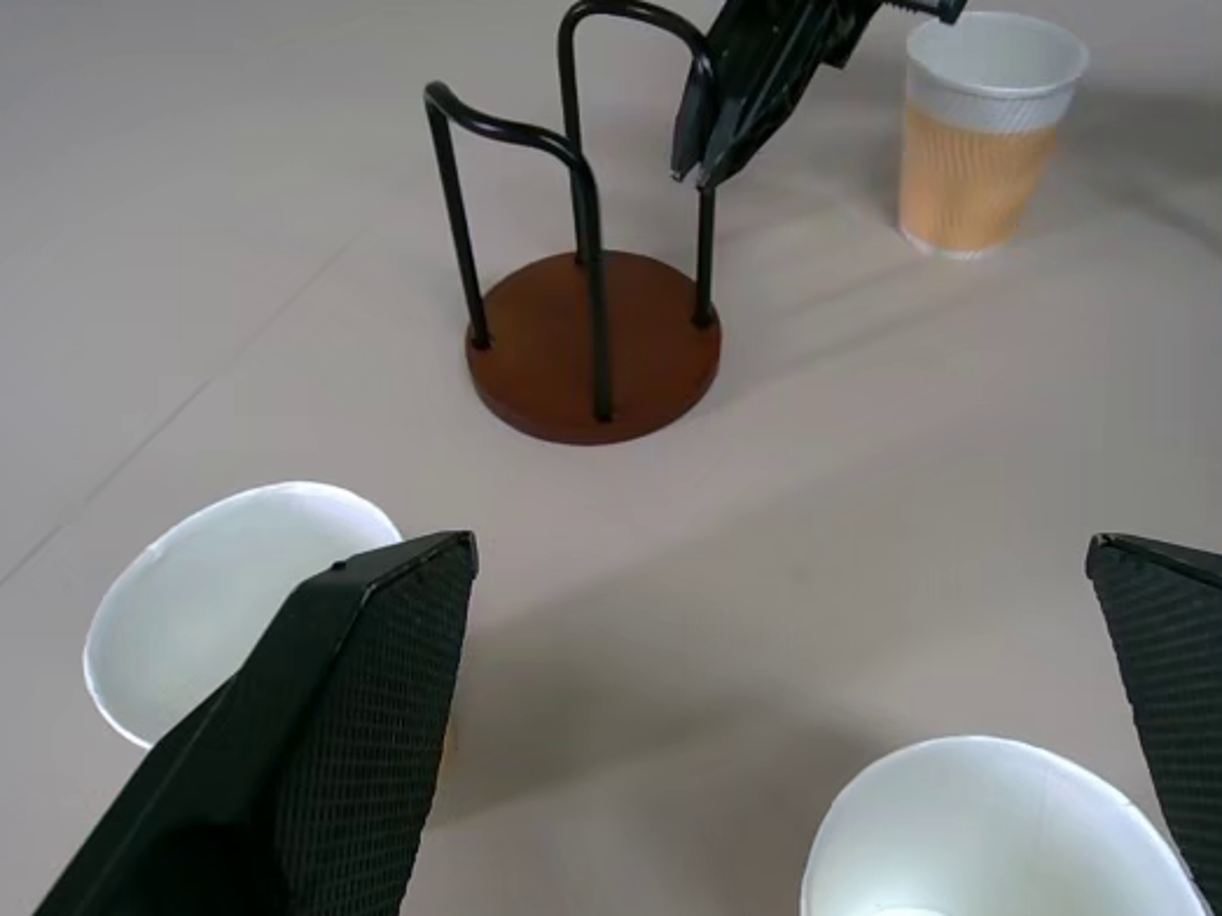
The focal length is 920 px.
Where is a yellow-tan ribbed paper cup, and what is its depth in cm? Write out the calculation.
Position in the image: (975, 171)
Endpoints: (988, 248), (999, 12)
Apparent span = √((999 − 988)² + (248 − 12)²) = 236 px
Real span ≈ 9.8 cm
Distance from the camera = focal length × real span ÷ apparent span = 920 × 9.8 ÷ 236 = 38.2 cm
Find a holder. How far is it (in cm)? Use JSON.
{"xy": [622, 382], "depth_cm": 35.9}
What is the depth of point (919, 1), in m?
0.284
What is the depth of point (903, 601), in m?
0.305
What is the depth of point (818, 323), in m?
0.389
